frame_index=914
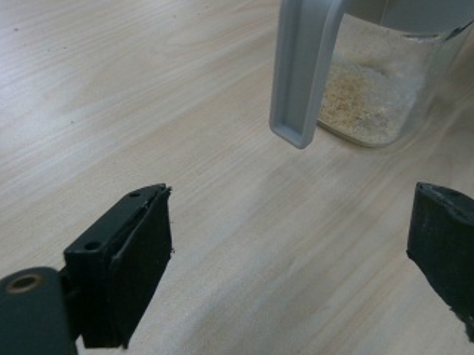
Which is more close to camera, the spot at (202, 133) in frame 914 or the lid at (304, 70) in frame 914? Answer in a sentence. The lid at (304, 70) in frame 914 sits closer.
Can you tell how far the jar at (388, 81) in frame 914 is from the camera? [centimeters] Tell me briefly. About 13.8 centimetres from the camera.
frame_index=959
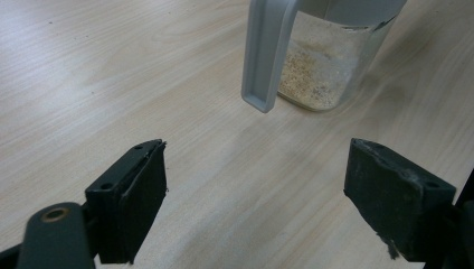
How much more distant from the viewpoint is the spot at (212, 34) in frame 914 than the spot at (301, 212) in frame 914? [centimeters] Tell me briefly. Approximately 9.6 centimetres.
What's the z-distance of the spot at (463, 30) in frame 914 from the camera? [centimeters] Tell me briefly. Somewhere near 12.3 centimetres.
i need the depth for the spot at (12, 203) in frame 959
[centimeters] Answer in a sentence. The spot at (12, 203) in frame 959 sits about 13.6 centimetres away.
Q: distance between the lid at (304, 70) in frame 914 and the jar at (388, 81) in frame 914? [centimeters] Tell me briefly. Close to 4.5 centimetres.
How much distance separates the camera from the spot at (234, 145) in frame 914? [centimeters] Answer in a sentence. The depth is 17.9 centimetres.
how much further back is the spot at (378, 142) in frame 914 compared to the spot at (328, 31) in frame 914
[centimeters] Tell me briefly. About 6.1 centimetres further away.
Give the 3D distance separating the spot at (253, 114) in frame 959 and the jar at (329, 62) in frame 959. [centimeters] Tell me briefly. About 6.1 centimetres.
